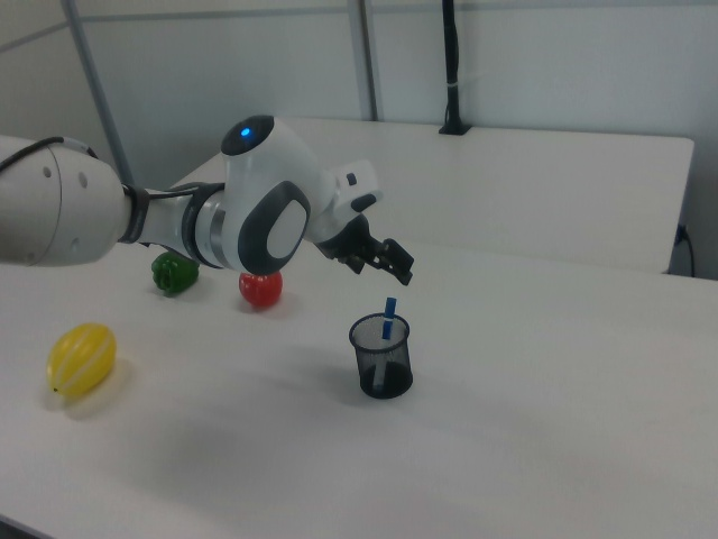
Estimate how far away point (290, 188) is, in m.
0.78
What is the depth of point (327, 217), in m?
0.85
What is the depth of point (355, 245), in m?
0.91
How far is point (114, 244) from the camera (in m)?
0.63
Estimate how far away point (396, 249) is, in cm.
92.2
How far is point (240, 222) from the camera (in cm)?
75.0
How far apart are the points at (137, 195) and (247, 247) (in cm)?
13.6
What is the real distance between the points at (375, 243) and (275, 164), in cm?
22.0
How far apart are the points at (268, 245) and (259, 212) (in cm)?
3.7
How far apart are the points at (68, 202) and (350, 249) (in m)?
0.41
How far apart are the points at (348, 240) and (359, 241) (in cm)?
2.0
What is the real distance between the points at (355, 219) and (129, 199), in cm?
28.8
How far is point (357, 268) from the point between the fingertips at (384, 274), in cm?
4.6
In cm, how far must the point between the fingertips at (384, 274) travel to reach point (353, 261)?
5.1
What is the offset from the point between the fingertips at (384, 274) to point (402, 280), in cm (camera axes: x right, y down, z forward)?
2.4, 0.8, -4.7
